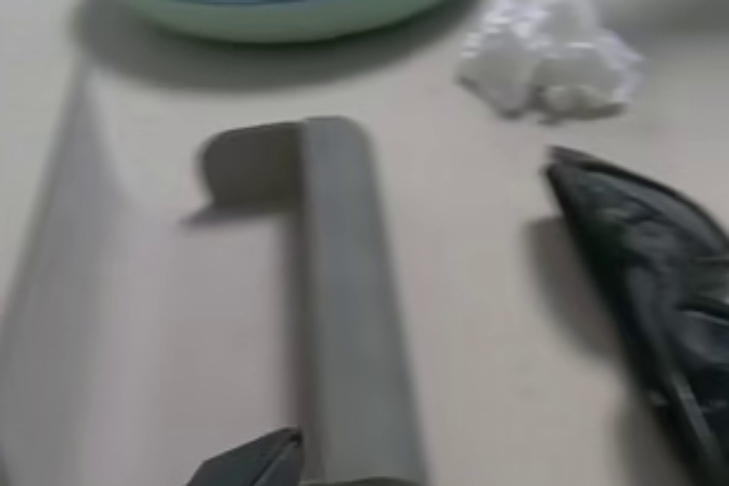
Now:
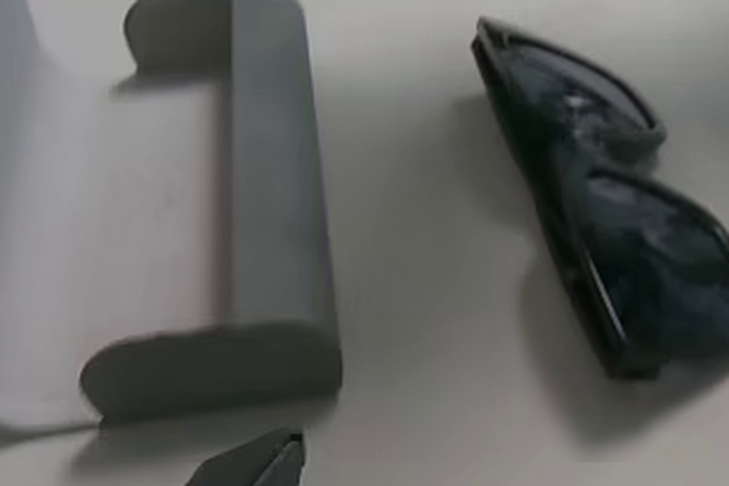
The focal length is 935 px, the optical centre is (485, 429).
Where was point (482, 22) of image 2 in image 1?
[552, 150]
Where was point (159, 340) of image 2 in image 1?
out of view
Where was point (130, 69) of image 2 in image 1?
[204, 202]
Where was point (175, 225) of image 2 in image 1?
[252, 363]
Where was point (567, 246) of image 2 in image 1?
[658, 382]
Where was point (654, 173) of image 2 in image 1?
out of view
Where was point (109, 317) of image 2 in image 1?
[189, 462]
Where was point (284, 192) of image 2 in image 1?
[368, 334]
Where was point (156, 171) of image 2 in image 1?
[231, 306]
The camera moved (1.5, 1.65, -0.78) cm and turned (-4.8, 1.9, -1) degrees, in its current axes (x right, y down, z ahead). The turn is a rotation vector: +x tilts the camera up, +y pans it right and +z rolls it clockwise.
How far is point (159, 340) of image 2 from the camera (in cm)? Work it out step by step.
Same point in image 1: out of view, so can't triangulate
Depth ≈ 20.1 cm
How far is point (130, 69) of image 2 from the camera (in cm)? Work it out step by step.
Same point in image 1: (204, 202)
Lens distortion: small
With the camera's turn undone = (204, 202) rotated by (4.8, -1.9, 1) degrees = (167, 109)
Shift in y = 109 − 69 = 40 px
Pixels from centre = 109 − 429 = -320 px
Depth = (focal length × move down − pixels from centre × move ahead) ÷ shift = (935 × 1.65 − (-320) × (-0.78)) ÷ 40 = (1542.75 − 249.6) ÷ 40 = 1293.15 ÷ 40 = 32.3 cm
